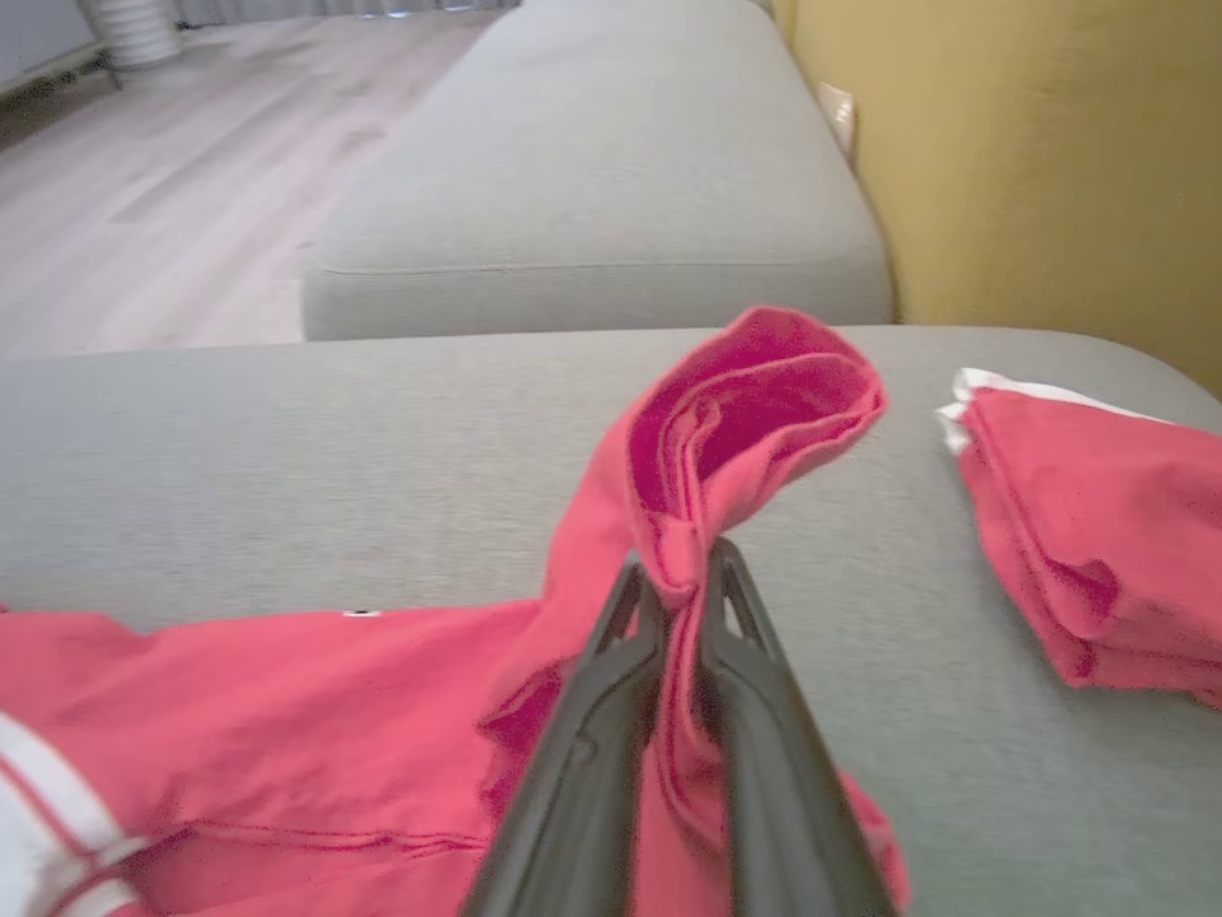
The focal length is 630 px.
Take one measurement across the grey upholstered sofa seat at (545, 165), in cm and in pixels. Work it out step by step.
True size ≈ 49.4 cm
Edges: (367, 171), (840, 157)
Apparent size = sqrt((840 - 367)^2 + (171 - 157)^2) = 473 px
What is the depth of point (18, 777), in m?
0.174
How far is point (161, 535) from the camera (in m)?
0.275
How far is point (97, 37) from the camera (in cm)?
214.9
